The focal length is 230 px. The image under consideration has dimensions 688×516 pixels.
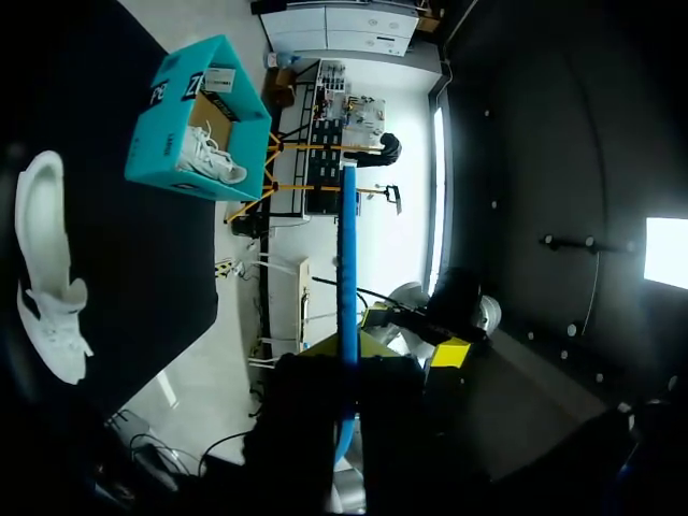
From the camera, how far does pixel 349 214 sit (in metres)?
0.10

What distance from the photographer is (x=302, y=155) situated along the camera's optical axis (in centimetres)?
294.5

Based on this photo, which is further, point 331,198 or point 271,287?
point 271,287

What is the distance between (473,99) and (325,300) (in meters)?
4.03

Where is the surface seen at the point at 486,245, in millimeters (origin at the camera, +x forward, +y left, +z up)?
(2960, -2006, 69)

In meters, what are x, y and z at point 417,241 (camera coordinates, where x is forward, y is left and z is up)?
(3.238, -0.965, 0.131)

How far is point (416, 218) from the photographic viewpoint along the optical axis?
10.527ft

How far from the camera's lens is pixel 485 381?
2.50 metres

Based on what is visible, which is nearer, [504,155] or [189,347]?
[189,347]

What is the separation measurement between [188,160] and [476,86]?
13.495ft

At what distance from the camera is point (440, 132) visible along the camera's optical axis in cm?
277.2

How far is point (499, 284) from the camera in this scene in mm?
2626

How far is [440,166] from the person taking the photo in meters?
2.84

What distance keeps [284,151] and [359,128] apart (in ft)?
3.77

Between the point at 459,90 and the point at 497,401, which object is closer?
the point at 497,401

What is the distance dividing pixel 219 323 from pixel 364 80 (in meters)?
3.90

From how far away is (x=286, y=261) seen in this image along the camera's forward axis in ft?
10.34
